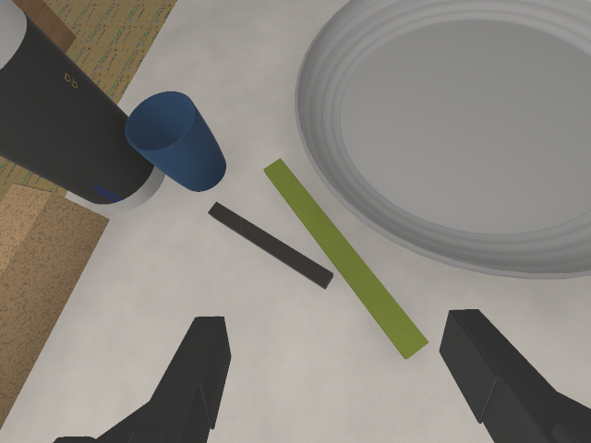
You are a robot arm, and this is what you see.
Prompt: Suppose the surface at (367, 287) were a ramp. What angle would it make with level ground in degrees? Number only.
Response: 0

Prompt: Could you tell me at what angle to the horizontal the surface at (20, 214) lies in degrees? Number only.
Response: 0

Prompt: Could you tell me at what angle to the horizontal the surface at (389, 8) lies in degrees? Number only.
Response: 40

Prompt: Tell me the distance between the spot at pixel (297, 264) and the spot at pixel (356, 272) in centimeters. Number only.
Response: 3.8

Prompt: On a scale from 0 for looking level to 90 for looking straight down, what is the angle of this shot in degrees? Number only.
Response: 67

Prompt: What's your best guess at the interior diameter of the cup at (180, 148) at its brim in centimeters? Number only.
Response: 4.6

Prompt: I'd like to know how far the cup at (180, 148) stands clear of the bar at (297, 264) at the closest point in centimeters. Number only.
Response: 1.9

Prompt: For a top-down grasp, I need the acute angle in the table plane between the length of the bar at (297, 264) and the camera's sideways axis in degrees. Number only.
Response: 34

